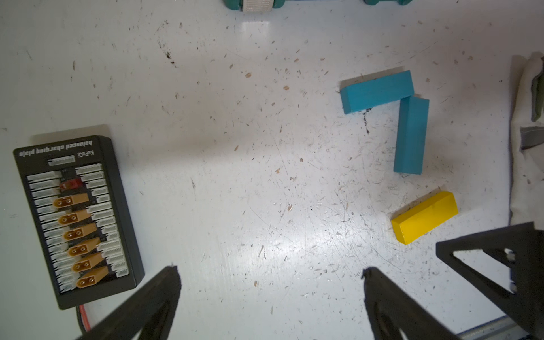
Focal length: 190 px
**Question:** With respect to the gripper, is the yellow building block located on the left or on the right?
a) left
b) right
**Answer:** b

**Question:** What is the projected distance from the fingertips to the black charging board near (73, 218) along the approach direction?
a) 7.0 centimeters
b) 13.1 centimeters
**Answer:** a

**Question:** In which direction and by how much should the end effector translate sideways to align with the black charging board?
a) 17.6 centimeters to the right
b) 17.6 centimeters to the left
**Answer:** b

**Question:** Estimate how much forward motion is left before the fingertips draw level with the yellow building block.
a) 9.6 centimeters
b) 27.1 centimeters
c) 19.2 centimeters
d) 13.6 centimeters
**Answer:** d

